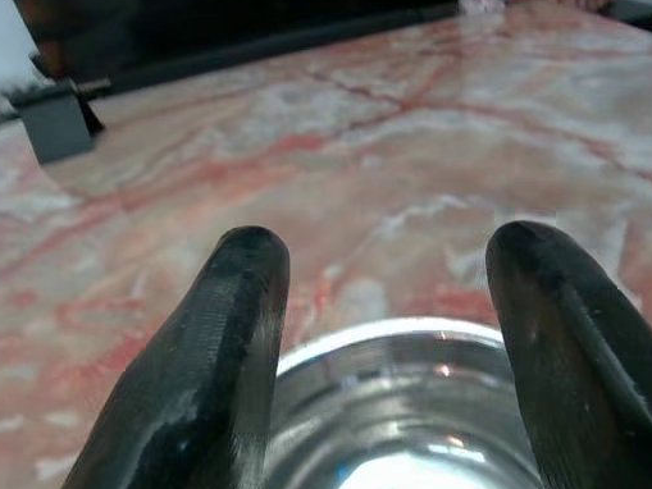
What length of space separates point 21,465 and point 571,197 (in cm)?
33.8

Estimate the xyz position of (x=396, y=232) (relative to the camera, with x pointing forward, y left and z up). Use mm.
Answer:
(338, -46, 8)

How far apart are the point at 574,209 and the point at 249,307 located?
29.7 cm

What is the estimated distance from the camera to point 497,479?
18.3cm

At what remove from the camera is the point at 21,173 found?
1.984 feet

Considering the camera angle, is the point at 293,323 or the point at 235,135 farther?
the point at 235,135

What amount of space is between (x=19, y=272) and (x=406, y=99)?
0.383 meters

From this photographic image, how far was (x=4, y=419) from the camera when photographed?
281 mm

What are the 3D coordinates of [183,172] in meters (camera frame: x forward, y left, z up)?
(0.499, 0.135, 0.069)

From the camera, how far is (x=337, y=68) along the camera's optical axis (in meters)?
0.680

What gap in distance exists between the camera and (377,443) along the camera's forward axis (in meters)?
0.202

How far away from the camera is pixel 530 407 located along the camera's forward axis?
8.5cm

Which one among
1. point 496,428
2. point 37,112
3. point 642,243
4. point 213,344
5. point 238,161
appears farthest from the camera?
point 37,112

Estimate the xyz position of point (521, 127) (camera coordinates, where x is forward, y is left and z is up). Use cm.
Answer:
(42.5, -16.5, 9.9)

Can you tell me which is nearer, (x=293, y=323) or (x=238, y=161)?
(x=293, y=323)

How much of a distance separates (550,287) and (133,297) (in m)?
0.312

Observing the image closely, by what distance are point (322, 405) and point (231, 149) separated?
0.367 metres

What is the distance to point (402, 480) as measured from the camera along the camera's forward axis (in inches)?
7.59

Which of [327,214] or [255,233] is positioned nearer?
[255,233]

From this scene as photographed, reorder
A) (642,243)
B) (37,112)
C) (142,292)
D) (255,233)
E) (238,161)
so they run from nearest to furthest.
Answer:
1. (255,233)
2. (642,243)
3. (142,292)
4. (238,161)
5. (37,112)

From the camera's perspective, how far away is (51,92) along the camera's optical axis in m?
0.596

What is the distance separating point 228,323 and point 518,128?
410mm

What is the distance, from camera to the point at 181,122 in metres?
0.632
